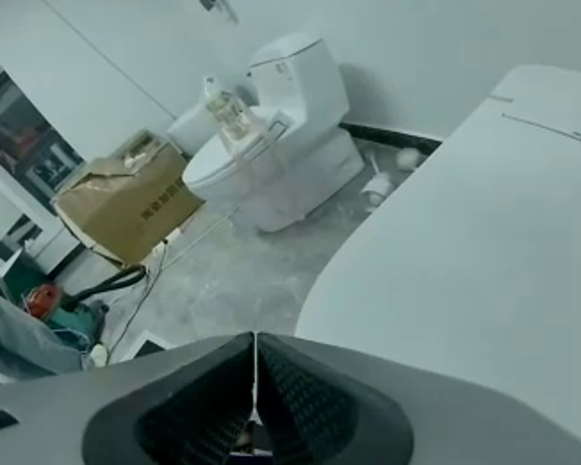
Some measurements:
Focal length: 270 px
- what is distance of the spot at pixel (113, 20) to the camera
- That's 166.3 centimetres.
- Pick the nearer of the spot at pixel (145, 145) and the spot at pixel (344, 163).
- Should be the spot at pixel (344, 163).
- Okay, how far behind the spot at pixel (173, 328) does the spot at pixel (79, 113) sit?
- 79.1 centimetres, approximately.
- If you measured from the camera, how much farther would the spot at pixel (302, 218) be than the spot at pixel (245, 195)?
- Roughly 16.0 centimetres.
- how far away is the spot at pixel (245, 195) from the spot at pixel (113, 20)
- My estimate is 233.1 centimetres.
